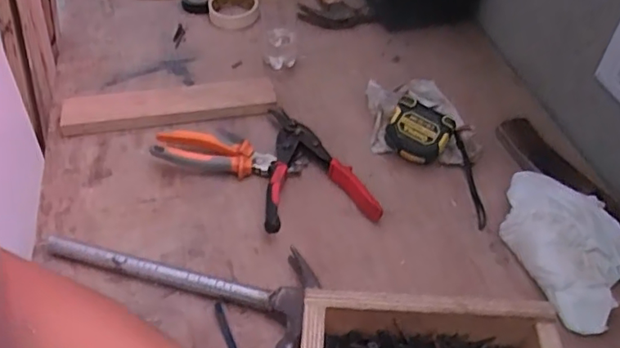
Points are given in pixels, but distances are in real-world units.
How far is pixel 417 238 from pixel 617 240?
0.214 m

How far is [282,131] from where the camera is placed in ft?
2.516

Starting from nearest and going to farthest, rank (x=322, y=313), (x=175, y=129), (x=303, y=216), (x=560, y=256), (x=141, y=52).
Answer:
(x=322, y=313), (x=560, y=256), (x=303, y=216), (x=175, y=129), (x=141, y=52)

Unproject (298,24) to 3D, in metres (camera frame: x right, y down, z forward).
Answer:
(-0.020, -0.253, 0.953)

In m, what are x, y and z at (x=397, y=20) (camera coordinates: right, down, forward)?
(0.152, -0.264, 0.972)

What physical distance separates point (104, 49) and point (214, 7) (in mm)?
203

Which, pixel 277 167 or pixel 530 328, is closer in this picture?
pixel 530 328

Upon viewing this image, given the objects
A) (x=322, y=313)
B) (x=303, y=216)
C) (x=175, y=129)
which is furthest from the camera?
(x=175, y=129)

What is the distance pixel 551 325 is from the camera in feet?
1.569

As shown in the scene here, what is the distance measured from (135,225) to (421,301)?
36.6 centimetres

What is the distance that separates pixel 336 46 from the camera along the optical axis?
3.079ft

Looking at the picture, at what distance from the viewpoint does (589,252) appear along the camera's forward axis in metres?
0.611

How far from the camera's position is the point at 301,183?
0.728 meters

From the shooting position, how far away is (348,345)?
49.7 centimetres

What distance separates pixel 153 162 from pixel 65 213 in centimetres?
12.6

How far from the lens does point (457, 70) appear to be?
91.8 centimetres

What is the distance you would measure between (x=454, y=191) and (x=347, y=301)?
0.300 meters

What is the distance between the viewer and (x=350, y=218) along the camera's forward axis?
2.267 feet

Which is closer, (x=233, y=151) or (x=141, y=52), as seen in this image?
(x=233, y=151)

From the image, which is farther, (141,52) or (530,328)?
(141,52)

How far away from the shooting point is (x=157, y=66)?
0.899 m

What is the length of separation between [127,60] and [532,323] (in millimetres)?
730

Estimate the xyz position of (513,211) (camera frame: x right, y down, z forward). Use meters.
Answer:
(0.237, 0.044, 0.659)
